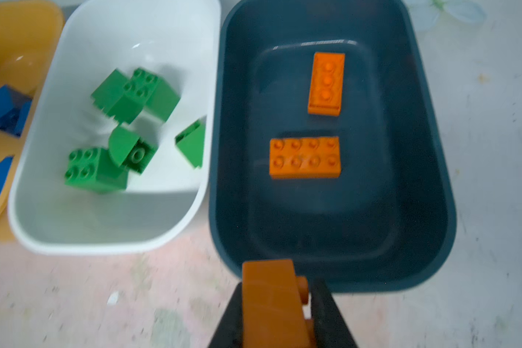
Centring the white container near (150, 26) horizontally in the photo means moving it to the right.
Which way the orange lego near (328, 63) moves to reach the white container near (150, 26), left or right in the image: left.
